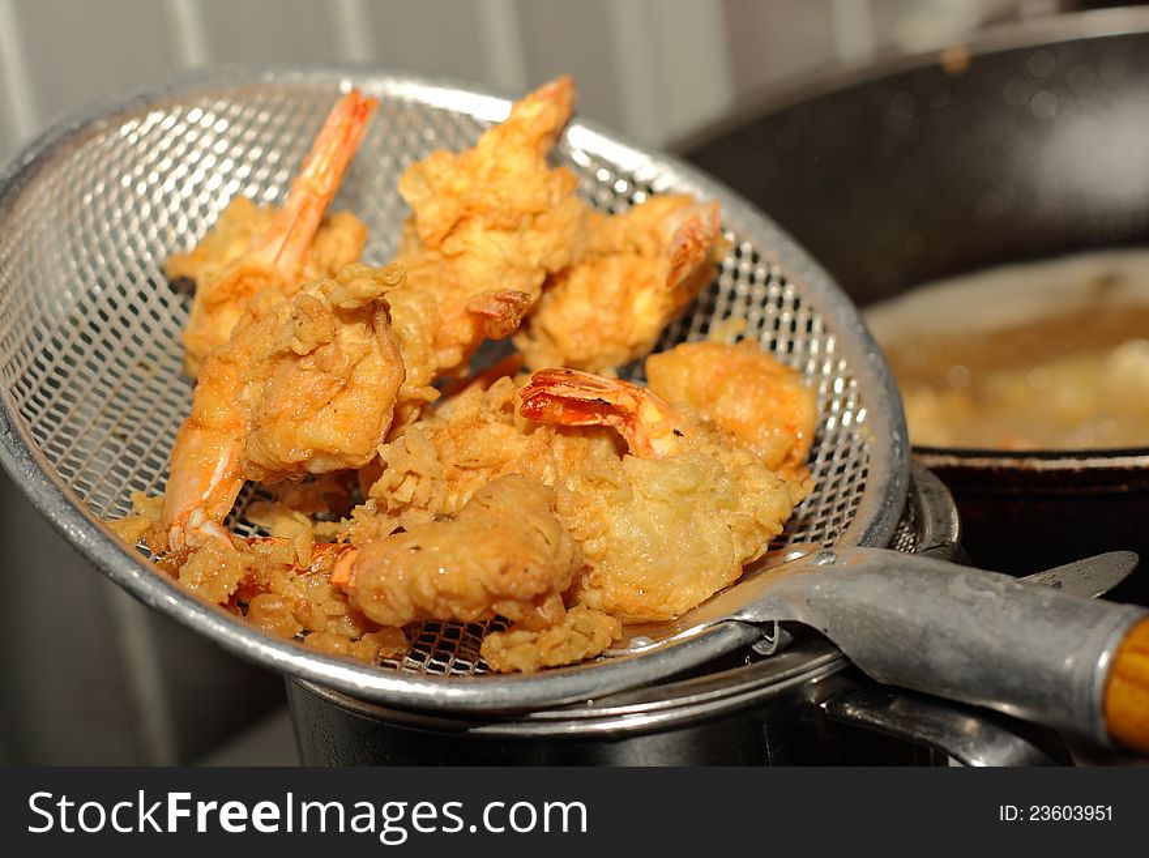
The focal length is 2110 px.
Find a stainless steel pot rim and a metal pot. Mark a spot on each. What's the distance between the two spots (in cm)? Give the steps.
Stainless steel pot rim: at (704, 686), depth ≈ 47.0 cm
Metal pot: at (700, 711), depth ≈ 46.8 cm
Gap across the image ≈ 0.5 cm
Depth gap = 47.0 − 46.8 = 0.2 cm
Total distance = √(gap across the image² + depth gap²) = √(0.5² + 0.2²) = 0.5 cm
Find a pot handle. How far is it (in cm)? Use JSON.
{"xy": [940, 724], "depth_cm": 46.1}
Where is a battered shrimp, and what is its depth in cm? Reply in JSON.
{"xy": [487, 231], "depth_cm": 57.9}
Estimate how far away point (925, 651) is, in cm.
45.9
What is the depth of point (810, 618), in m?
0.478
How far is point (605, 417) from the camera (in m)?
0.538
